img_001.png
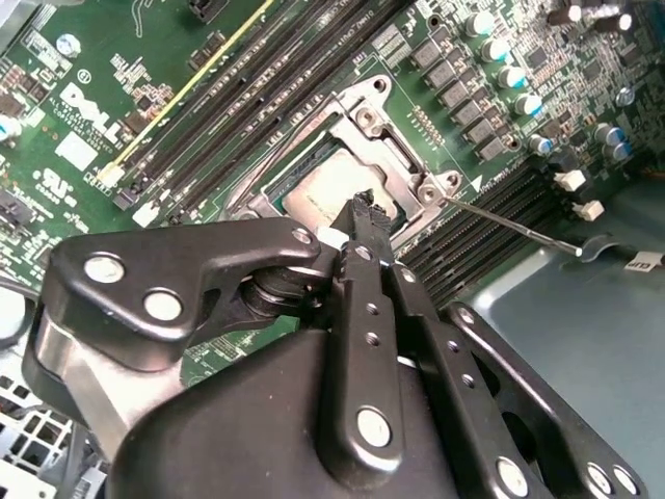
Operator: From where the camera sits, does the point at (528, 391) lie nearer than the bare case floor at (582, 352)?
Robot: Yes
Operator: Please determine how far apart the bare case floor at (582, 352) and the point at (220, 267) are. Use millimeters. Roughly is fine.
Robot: 156
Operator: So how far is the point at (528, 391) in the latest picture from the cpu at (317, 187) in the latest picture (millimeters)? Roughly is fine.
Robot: 118
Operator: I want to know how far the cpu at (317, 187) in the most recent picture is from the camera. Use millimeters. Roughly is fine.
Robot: 184
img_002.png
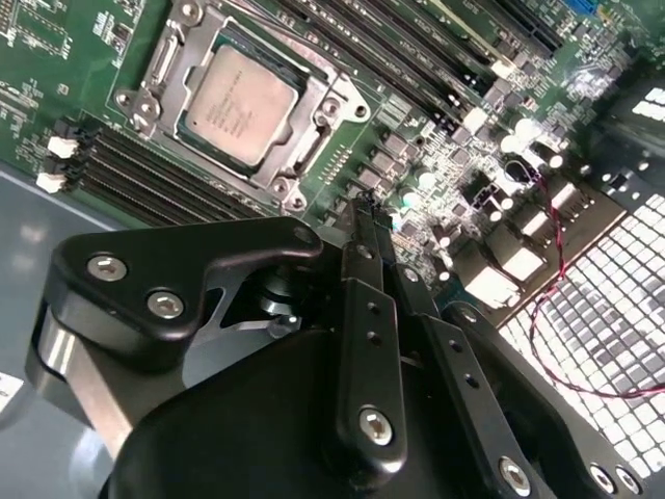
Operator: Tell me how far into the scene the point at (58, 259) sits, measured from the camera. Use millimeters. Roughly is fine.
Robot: 68
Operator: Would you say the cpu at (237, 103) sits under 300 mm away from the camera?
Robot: Yes
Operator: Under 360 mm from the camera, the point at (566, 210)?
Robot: Yes
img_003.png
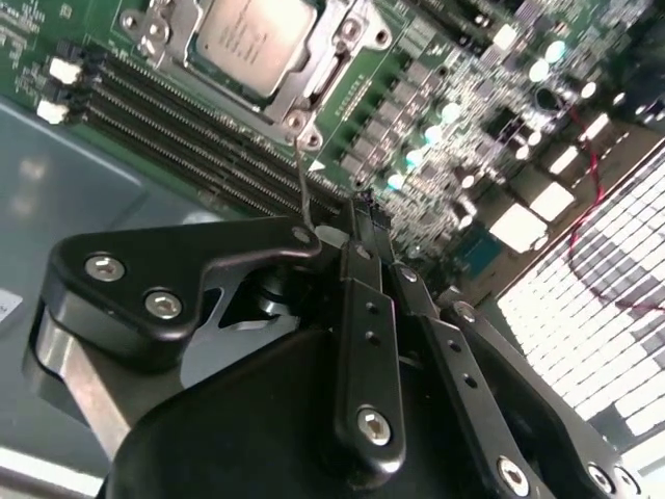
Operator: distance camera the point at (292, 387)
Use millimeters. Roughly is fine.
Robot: 73
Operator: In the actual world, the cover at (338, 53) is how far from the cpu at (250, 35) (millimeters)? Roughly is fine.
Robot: 38
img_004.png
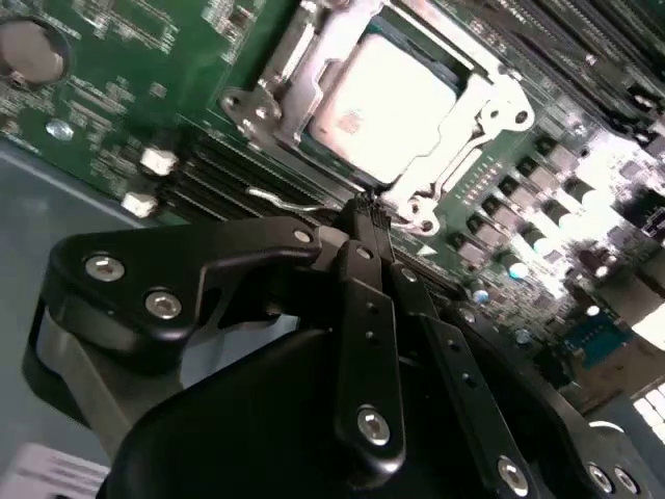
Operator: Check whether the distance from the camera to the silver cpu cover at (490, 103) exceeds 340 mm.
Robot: No
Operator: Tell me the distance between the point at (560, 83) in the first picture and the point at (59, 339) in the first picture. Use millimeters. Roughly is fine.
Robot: 204
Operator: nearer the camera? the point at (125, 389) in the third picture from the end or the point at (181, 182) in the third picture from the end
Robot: point at (125, 389) in the third picture from the end
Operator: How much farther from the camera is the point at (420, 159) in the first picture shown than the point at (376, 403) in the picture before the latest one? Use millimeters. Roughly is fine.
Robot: 115
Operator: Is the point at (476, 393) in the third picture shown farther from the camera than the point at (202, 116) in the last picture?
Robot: No
